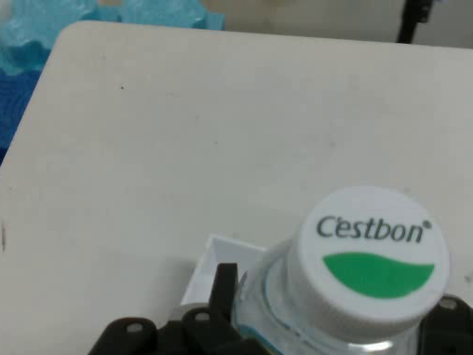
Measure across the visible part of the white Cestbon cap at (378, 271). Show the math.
Actual span ≈ 3.3 cm
Edges: (302, 226), (434, 304)
Apparent span = √((434 - 302)² + (304 - 226)²) = 153 px
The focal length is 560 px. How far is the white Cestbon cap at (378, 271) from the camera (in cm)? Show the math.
Depth = focal length · actual span / apparent span = 560 · 3.3 / 153 = 12.1 cm
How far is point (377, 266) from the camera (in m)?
0.127
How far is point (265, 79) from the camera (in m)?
0.581
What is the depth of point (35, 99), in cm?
58.9
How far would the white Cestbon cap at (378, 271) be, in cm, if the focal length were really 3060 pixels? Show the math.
Depth = focal length · actual span / apparent span = 3060 · 3.3 / 153 = 66.0 cm
